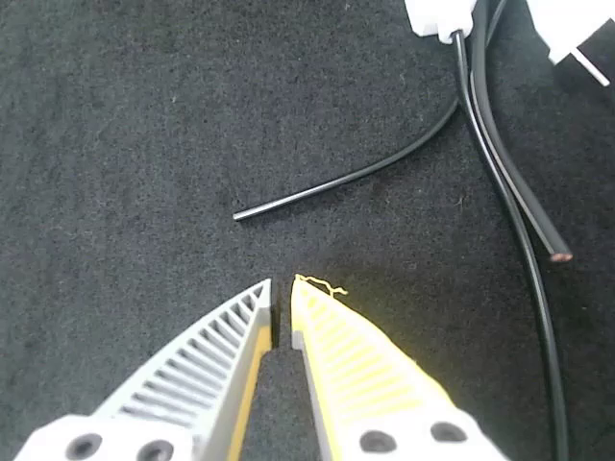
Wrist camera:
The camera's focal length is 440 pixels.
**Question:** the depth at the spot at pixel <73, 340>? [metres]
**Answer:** Somewhere near 0.155 m.

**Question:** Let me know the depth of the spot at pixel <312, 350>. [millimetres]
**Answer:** It's 103 mm away.

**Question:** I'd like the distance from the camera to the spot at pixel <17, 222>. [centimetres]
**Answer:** The camera is 16.8 cm from the spot at pixel <17, 222>.

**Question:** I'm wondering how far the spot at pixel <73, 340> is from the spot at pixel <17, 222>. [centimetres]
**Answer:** I'd say 5.2 cm.

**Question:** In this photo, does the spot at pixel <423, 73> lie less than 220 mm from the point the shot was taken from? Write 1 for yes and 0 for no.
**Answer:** 1

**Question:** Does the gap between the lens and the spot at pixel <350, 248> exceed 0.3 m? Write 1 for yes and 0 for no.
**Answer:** 0

